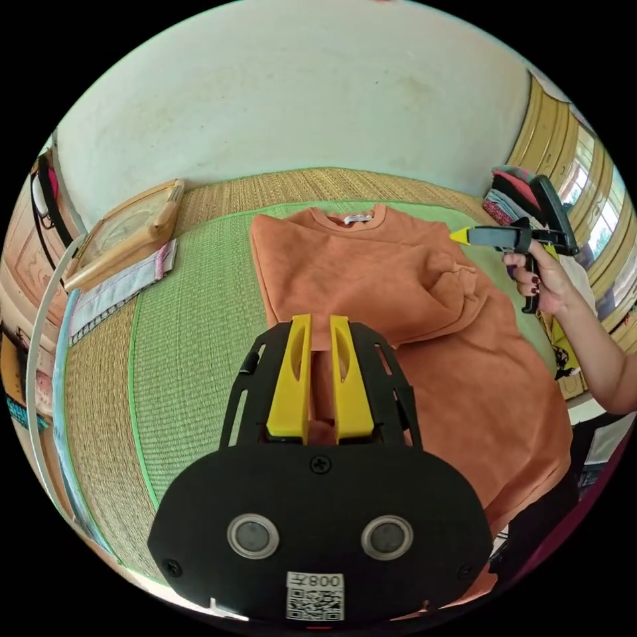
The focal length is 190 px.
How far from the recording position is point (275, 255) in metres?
0.288

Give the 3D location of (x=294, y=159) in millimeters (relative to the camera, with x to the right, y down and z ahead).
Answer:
(-94, -590, 508)

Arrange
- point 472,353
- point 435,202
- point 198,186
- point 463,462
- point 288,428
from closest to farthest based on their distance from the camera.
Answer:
1. point 288,428
2. point 463,462
3. point 472,353
4. point 198,186
5. point 435,202

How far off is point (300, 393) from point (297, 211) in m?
0.443

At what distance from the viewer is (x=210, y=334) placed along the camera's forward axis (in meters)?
0.245

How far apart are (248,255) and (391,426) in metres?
0.351

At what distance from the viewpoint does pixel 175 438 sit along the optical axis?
170 mm

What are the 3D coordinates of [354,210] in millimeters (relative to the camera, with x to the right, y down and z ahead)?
(89, -296, 429)

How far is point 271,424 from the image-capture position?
2.47 inches

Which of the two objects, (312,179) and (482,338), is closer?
(482,338)

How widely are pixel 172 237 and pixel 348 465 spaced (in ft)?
1.746

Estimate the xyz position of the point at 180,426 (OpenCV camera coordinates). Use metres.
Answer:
(-0.182, 0.133, 0.179)

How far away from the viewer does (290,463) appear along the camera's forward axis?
0.047 meters

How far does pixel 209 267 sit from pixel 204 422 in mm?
264

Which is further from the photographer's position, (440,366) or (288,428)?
(440,366)

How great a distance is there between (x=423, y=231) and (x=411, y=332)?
0.334 m

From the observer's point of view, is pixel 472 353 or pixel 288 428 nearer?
pixel 288 428

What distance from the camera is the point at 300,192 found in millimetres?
456

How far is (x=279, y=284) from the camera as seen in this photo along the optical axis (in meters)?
0.271

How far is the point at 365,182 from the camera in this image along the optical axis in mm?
543

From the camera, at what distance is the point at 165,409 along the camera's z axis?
185 mm

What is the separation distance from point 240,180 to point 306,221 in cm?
37.9

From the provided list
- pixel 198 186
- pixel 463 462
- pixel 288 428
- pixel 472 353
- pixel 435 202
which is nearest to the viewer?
pixel 288 428
